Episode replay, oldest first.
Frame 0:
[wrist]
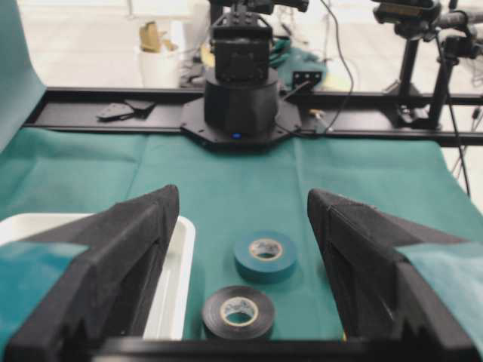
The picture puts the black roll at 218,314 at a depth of 47.2 centimetres.
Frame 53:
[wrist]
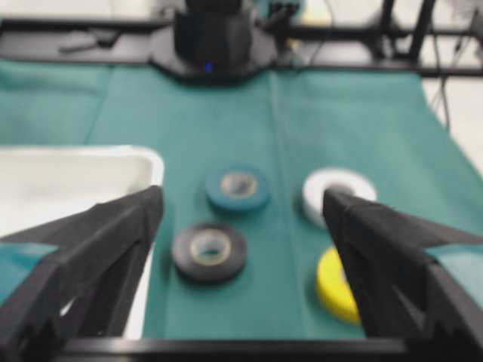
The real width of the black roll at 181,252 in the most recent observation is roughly 7.0 centimetres.
